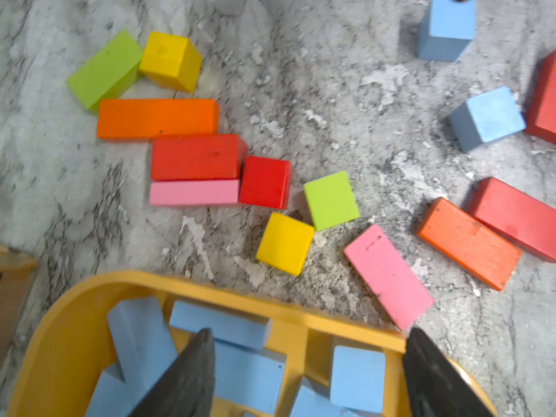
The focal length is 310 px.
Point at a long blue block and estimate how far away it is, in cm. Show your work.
Position in the image: (234, 328)
Endpoints: (171, 315), (268, 335)
Span in pixels = √((268 - 171)² + (335 - 315)²) = 99 px
Physical span ≈ 6.0 cm
Distance = focal length × physical span / span in pixels = 310 × 6.0 / 99 = 18.8 cm
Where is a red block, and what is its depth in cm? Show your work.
Position in the image: (526, 221)
Endpoints: (512, 241), (534, 199)
Span in pixels = √((534 - 512)² + (241 - 199)²) = 47 px
Physical span ≈ 3.0 cm
Distance = focal length × physical span / span in pixels = 310 × 3.0 / 47 = 19.8 cm
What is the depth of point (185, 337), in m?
0.213
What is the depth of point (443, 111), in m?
0.233
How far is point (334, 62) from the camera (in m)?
0.243
